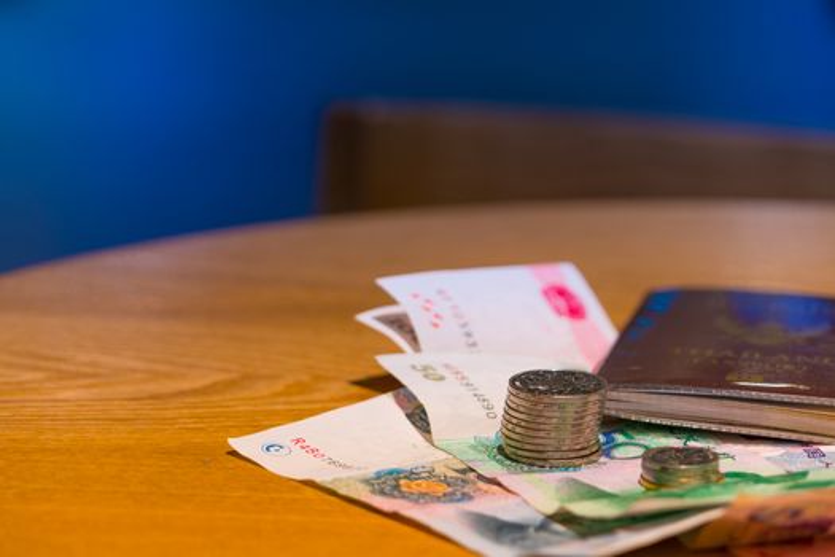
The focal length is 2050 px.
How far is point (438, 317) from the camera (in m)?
0.58
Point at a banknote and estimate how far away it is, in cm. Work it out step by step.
Location: (508, 311)
Edge pixels: (377, 282), (613, 327)
Size in pixels = √((613 - 377)² + (327 - 282)²) = 240 px
Actual size ≈ 7.0 cm
Distance from the camera = focal length · actual size / size in pixels = 2050 · 7.0 / 240 = 59.8 cm
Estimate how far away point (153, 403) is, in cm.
53.4
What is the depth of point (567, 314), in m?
0.61
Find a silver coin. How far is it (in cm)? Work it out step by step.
Location: (555, 460)
Edge pixels: (500, 449), (597, 460)
Size in pixels = √((597 - 500)² + (460 - 449)²) = 98 px
Actual size ≈ 2.3 cm
Distance from the camera = focal length · actual size / size in pixels = 2050 · 2.3 / 98 = 48.1 cm
